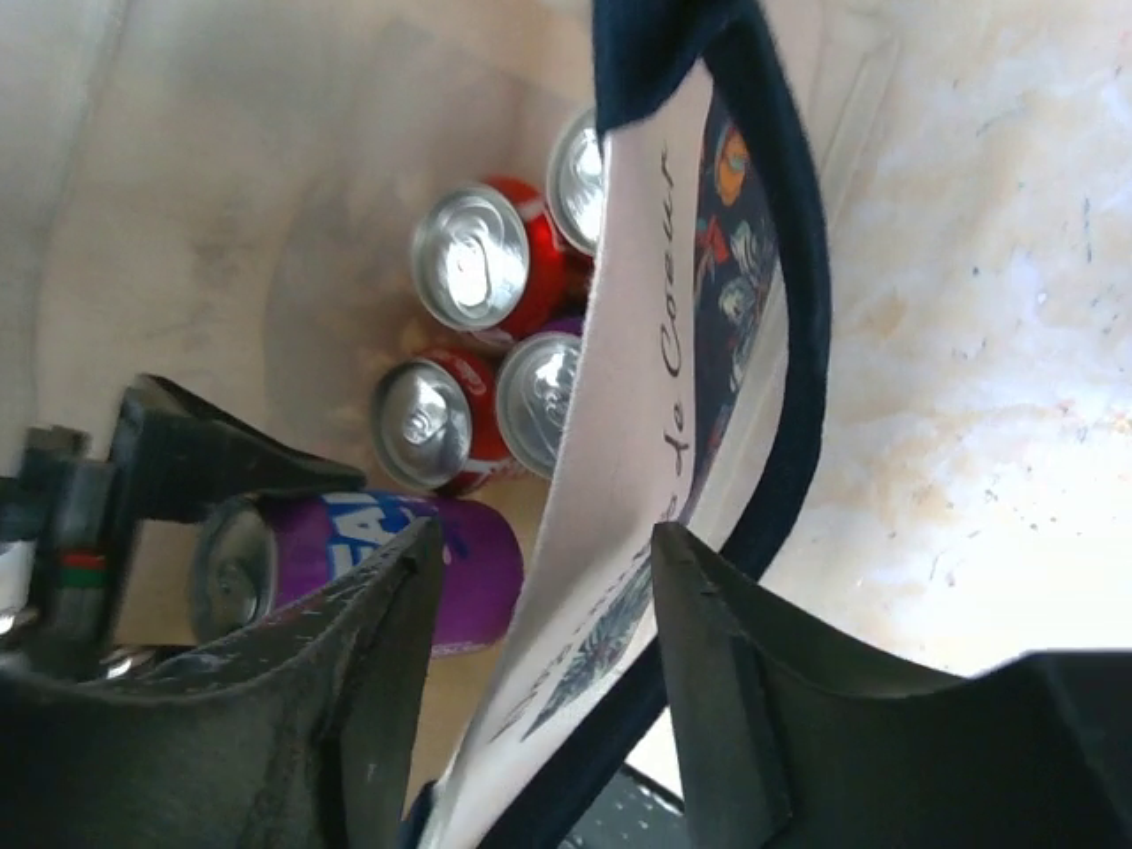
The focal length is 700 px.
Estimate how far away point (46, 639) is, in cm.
13.9
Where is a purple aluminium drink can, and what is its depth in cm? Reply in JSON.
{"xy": [269, 552], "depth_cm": 20.8}
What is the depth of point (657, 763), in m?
0.383
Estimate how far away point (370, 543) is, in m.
0.224
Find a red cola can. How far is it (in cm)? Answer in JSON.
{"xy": [437, 441], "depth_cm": 27.9}
